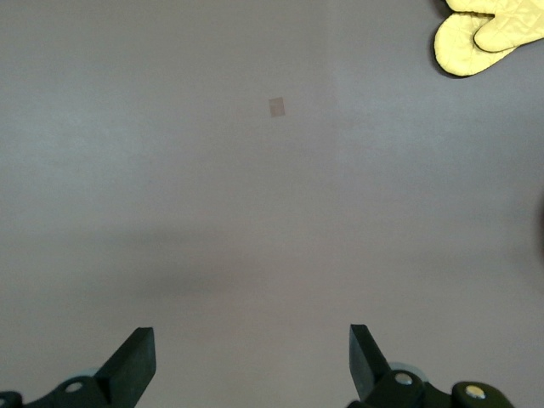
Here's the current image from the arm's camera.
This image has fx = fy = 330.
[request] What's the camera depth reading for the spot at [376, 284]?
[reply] 58.0 cm
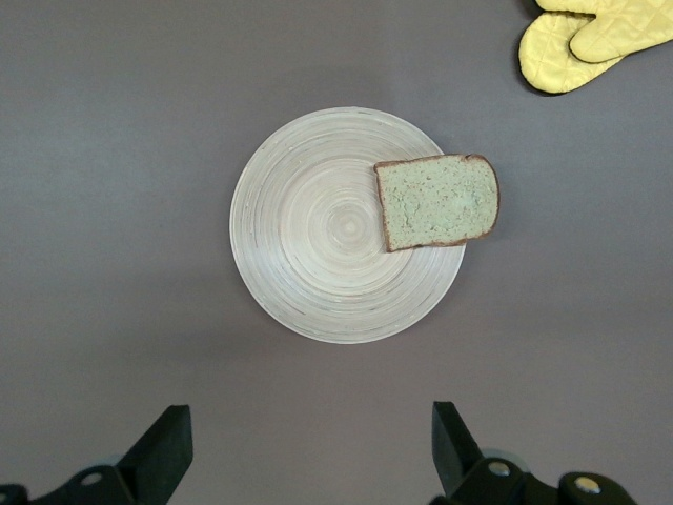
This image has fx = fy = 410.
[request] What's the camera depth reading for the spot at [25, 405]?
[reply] 60.0 cm
